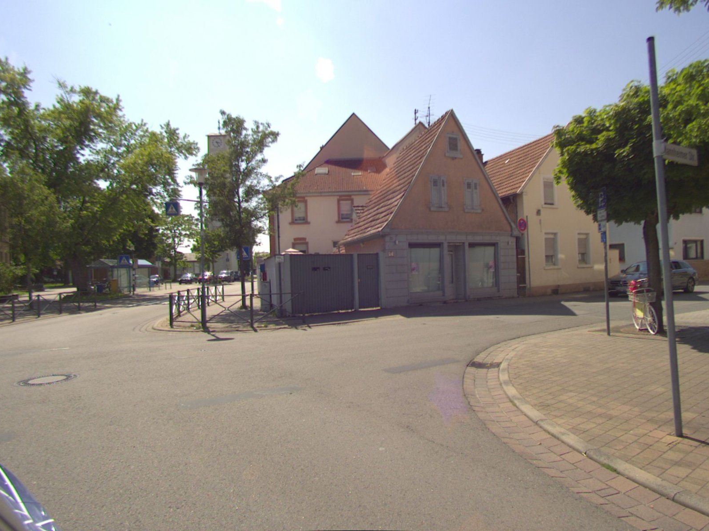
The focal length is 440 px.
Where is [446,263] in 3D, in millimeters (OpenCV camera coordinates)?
(3634, -54, 17438)

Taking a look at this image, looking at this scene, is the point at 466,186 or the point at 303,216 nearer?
the point at 466,186

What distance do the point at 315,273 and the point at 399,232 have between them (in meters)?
3.68

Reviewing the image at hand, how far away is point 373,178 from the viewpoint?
36.3m

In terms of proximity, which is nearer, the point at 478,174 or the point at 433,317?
the point at 433,317

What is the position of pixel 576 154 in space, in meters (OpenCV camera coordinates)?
(4.51, -2.19, 8.91)

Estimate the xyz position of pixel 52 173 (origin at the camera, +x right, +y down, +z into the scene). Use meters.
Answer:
(-20.41, -6.09, 30.16)

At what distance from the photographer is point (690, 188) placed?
9185 mm

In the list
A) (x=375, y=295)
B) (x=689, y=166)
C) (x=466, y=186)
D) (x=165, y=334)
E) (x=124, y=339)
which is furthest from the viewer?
(x=466, y=186)

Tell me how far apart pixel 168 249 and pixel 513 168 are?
230ft

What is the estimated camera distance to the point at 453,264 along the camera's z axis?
18419mm

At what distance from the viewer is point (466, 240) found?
59.1ft

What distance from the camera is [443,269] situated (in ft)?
57.3

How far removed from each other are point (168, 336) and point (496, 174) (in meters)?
19.0

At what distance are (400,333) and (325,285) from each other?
16.8 ft

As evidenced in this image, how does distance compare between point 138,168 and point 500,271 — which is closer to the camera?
point 500,271

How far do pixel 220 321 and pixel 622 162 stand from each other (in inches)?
473

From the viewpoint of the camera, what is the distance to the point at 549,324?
11.2 meters

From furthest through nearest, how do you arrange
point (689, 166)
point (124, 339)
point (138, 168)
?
point (138, 168), point (124, 339), point (689, 166)

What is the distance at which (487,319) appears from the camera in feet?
41.1

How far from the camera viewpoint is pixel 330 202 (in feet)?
110

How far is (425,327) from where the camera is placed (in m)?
11.3

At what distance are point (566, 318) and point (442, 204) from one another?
6.82m
